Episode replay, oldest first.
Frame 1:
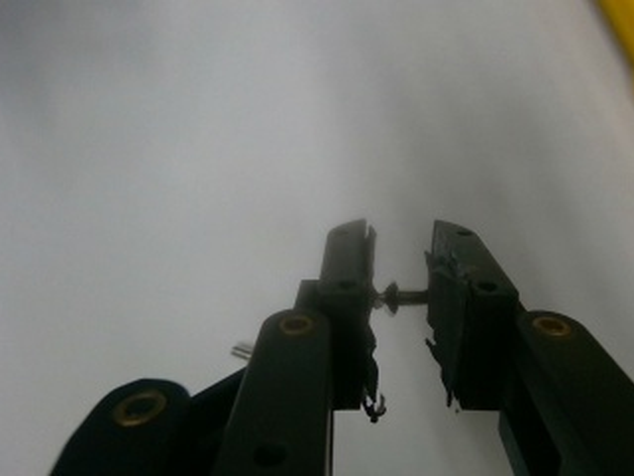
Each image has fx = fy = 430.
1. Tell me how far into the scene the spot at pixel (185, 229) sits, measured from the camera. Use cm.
Approx. 18.7 centimeters
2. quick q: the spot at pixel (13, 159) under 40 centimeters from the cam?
Yep
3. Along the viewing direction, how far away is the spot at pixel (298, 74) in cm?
Approx. 19.3 centimeters
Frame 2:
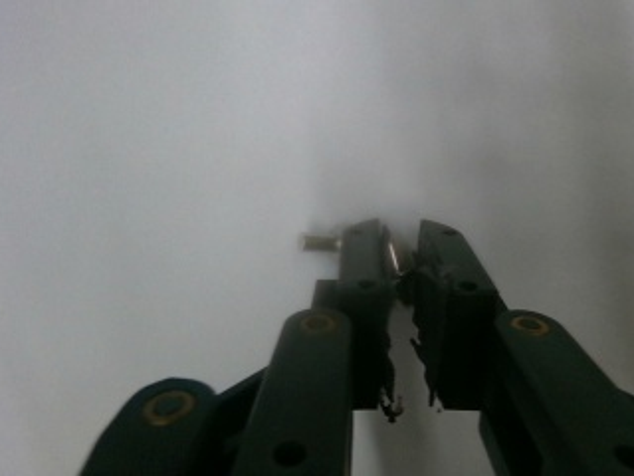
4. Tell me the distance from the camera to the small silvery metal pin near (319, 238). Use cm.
Approx. 11.2 centimeters
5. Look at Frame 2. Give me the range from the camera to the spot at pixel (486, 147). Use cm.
Approx. 10.6 centimeters
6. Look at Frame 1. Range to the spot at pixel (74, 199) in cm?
Approx. 19.3 centimeters
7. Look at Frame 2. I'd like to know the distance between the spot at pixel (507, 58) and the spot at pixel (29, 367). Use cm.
Approx. 15.0 centimeters
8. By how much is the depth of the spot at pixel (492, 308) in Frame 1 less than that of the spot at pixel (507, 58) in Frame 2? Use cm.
3.2 centimeters
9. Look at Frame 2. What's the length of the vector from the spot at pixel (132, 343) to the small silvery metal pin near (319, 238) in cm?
Approx. 5.8 centimeters
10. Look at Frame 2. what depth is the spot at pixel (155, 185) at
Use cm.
Approx. 11.5 centimeters
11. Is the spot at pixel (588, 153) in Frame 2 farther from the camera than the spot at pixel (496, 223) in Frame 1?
Nope
